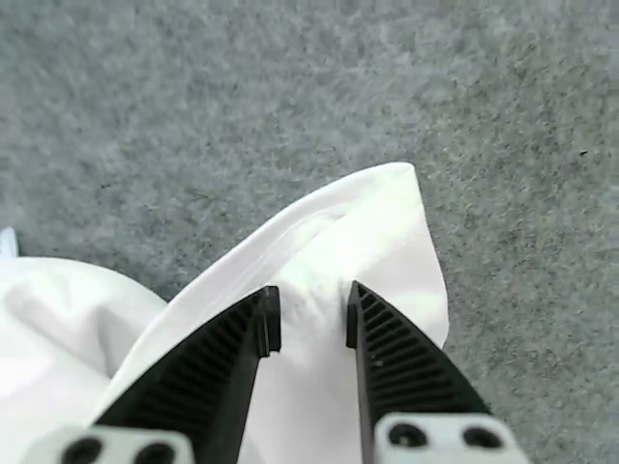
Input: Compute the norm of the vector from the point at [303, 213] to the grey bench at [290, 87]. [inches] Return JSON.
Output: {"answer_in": 1.4}
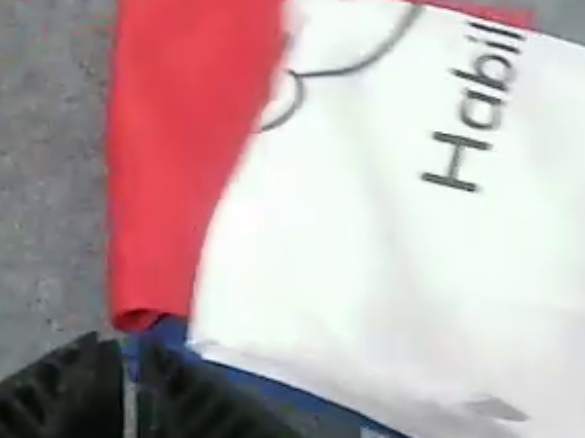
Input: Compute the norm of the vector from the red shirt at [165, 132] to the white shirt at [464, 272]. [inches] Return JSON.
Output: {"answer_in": 4.2}
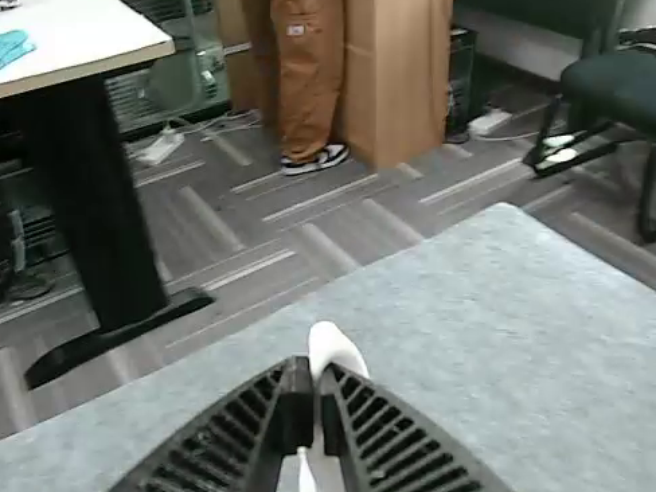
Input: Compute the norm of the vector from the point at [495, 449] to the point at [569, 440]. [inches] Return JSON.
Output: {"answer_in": 2.3}
